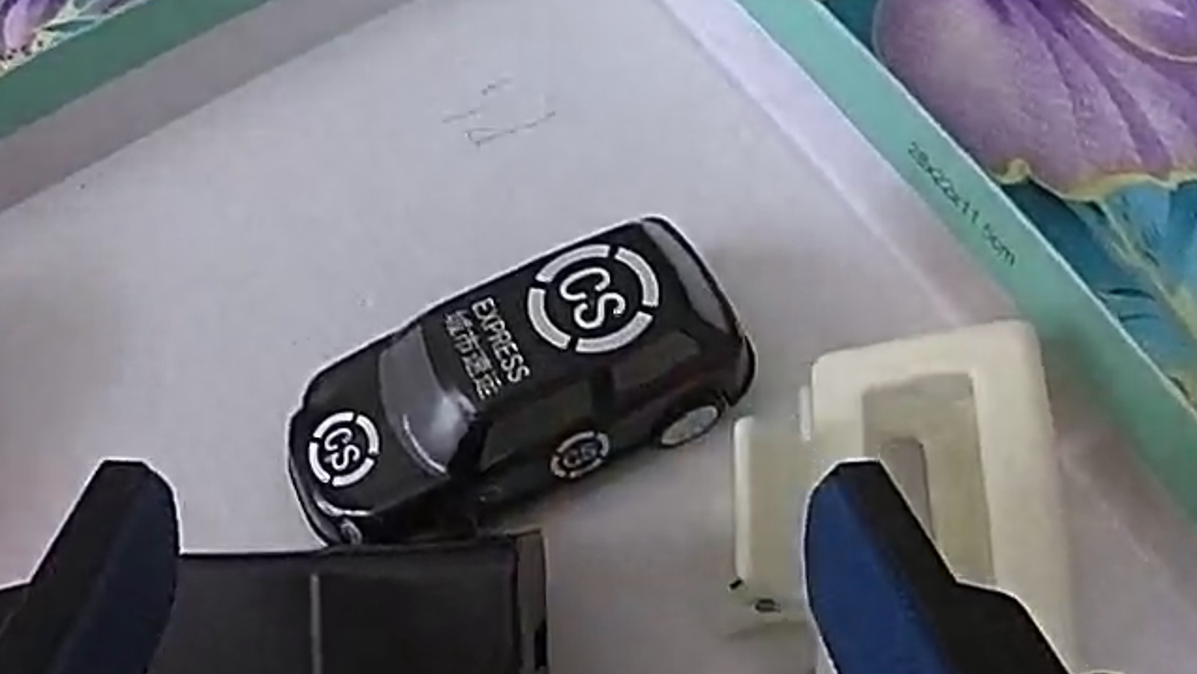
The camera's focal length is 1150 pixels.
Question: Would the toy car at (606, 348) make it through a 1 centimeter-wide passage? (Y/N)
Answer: N

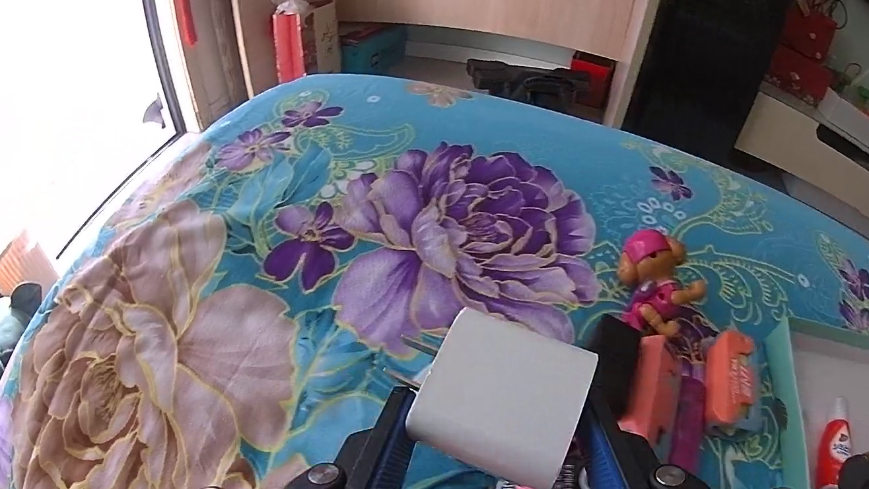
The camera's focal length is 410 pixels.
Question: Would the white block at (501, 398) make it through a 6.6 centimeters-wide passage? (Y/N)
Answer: Y

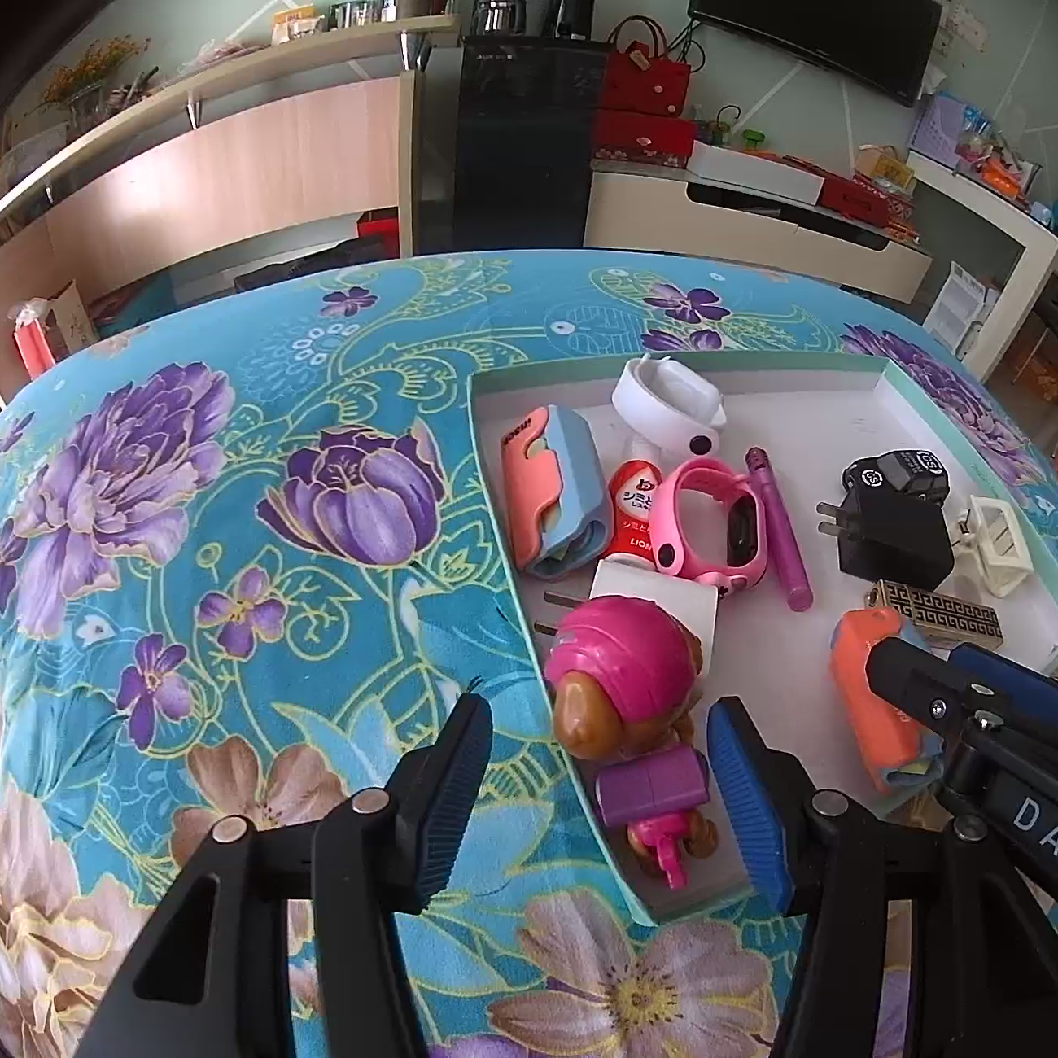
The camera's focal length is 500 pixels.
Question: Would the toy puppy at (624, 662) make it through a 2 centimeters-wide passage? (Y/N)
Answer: N

